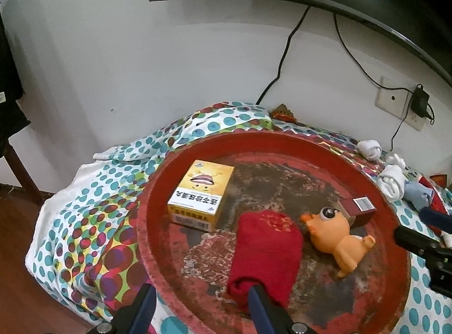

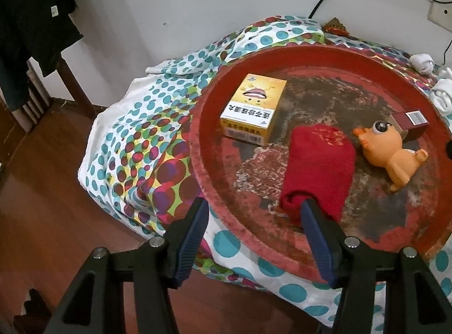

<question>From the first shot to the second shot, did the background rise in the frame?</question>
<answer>yes</answer>
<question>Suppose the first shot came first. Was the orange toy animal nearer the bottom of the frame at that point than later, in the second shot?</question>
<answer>yes</answer>
